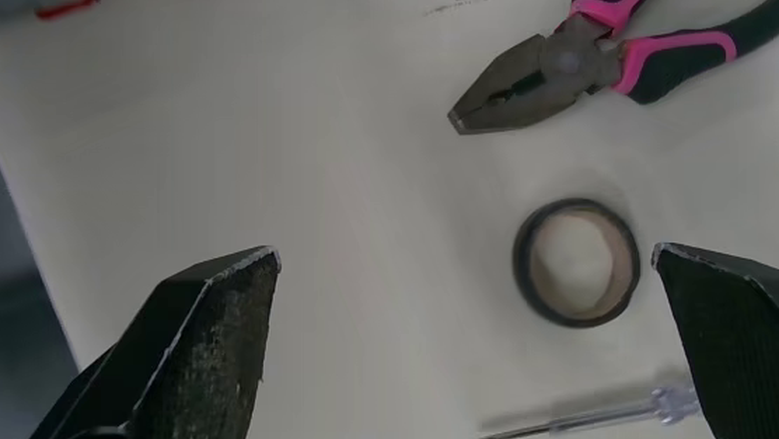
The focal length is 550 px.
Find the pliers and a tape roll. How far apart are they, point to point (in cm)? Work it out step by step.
Pliers: pixel (537, 79), depth ≈ 18.2 cm
Tape roll: pixel (544, 293), depth ≈ 18.5 cm
Difference in the image plane ≈ 7.1 cm
Depth difference = 18.5 - 18.2 = 0.3 cm
Total distance = √(difference in the image plane² + depth difference²) = √(7.1² + 0.3²) = 7.1 cm
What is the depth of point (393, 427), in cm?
17.5
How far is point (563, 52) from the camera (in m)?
0.182
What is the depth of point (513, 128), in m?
0.187
